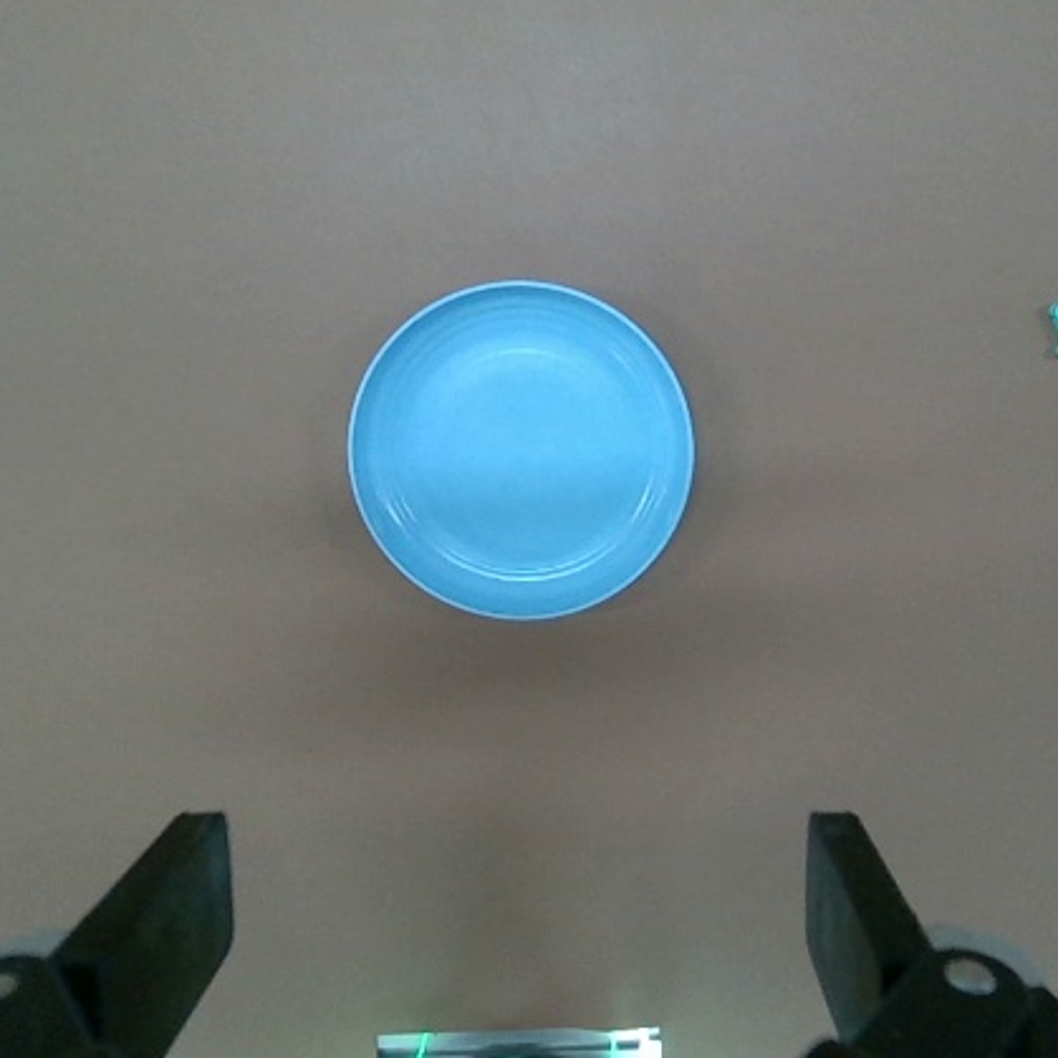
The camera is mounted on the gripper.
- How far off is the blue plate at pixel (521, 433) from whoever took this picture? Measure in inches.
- It's roughly 22.7 inches from the lens.
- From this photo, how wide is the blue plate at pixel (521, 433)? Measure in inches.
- I'd estimate 7.7 inches.
